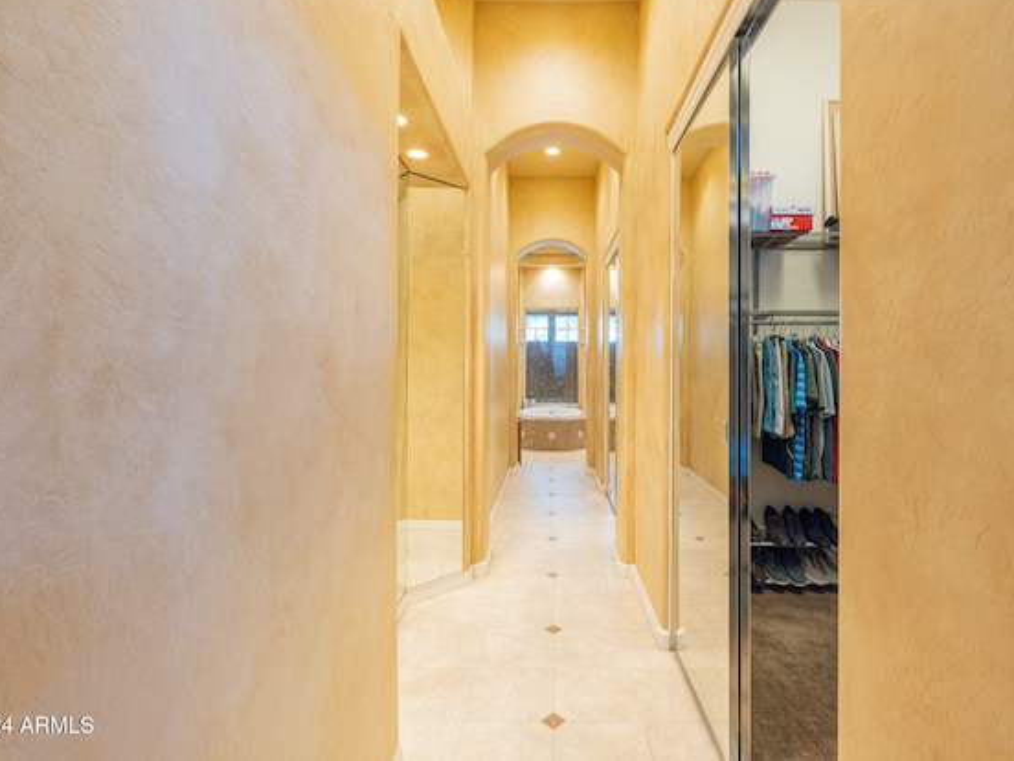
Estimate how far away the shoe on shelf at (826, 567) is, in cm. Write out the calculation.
Opposite edges: (825, 548), (829, 586)
Real size ≈ 22.6 cm
Size in the image = √((829 − 825)² + (586 − 548)²) = 38 px
Focal length ≈ 490 px
Depth = focal length × real size / size in the image = 490 × 22.6 / 38 = 291.4 cm
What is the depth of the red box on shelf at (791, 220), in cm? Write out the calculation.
Opposite edges: (769, 218), (814, 219)
Real size ≈ 26.7 cm
Size in the image = √((814 − 769)² + (219 − 218)²) = 45 px
Depth = focal length × real size / size in the image = 490 × 26.7 / 45 = 290.7 cm
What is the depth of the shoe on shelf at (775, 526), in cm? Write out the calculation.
Opposite edges: (768, 506), (781, 546)
Real size ≈ 25.2 cm
Size in the image = √((781 − 768)² + (546 − 506)²) = 42 px
Depth = focal length × real size / size in the image = 490 × 25.2 / 42 = 294.0 cm
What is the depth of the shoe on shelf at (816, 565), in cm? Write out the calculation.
Opposite edges: (796, 550), (836, 583)
Real size ≈ 30.3 cm
Size in the image = √((836 − 796)² + (583 − 550)²) = 52 px
Depth = focal length × real size / size in the image = 490 × 30.3 / 52 = 285.5 cm
